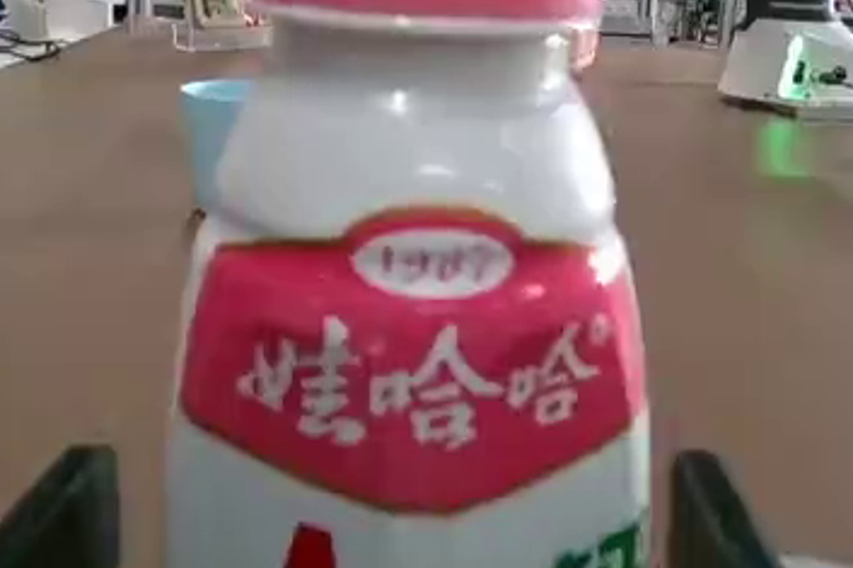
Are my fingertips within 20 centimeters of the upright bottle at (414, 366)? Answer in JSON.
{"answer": true}

